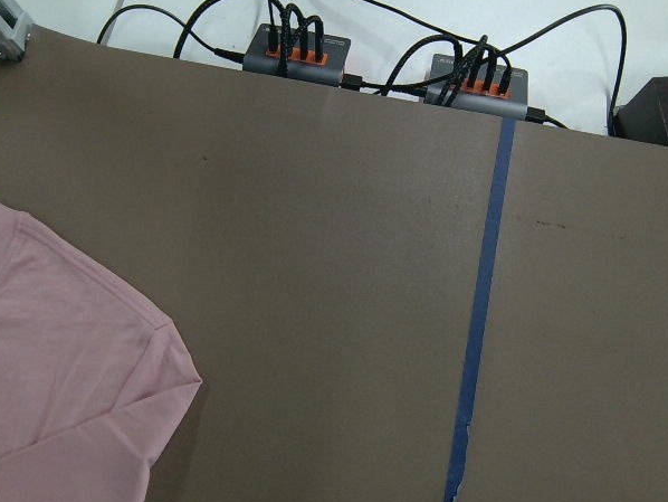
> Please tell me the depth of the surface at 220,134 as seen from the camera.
Estimated at 38.8 centimeters.
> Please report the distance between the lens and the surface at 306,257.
About 36.2 centimeters from the camera.
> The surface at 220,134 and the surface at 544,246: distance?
Around 24.9 centimeters.
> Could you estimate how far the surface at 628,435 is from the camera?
Estimated at 32.6 centimeters.
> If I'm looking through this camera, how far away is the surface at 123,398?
Estimated at 33.6 centimeters.
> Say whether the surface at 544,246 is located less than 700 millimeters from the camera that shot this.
Yes
